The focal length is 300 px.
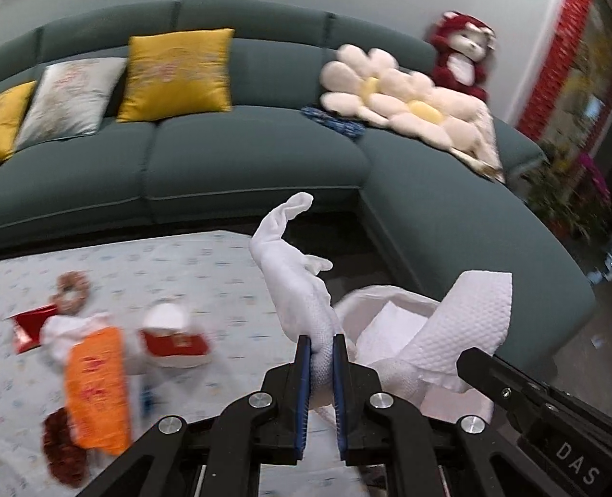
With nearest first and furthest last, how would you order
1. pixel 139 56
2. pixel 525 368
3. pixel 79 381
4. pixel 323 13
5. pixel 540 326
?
1. pixel 79 381
2. pixel 525 368
3. pixel 540 326
4. pixel 139 56
5. pixel 323 13

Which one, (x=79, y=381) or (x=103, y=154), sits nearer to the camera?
(x=79, y=381)

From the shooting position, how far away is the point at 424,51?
4.300 feet

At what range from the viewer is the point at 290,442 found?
0.211 ft

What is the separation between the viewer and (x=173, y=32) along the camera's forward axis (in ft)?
3.060

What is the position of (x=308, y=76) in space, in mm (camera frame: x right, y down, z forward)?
(3, -784, 1180)

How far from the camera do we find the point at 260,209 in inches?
35.79

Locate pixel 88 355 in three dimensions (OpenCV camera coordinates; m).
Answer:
(-0.236, 0.109, 0.238)

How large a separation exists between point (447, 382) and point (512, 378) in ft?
0.136

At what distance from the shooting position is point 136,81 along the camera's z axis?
2.790 feet

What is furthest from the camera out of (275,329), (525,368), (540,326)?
(540,326)

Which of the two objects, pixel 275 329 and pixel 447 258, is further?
pixel 447 258

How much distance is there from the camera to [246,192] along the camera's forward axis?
83.3 cm

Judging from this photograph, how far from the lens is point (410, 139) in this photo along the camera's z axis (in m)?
1.106

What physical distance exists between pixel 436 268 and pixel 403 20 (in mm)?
1531

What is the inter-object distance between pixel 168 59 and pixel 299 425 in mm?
1211

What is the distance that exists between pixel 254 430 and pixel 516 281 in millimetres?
774

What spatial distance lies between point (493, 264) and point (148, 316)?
2.407 ft

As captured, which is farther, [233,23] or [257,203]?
[233,23]

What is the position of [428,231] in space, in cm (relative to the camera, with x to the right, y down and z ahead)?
(31.0, -4.7, 70.4)

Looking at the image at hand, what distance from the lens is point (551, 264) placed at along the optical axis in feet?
2.283

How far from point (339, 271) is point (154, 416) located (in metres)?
0.896

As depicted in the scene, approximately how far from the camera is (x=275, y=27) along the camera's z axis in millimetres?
1070
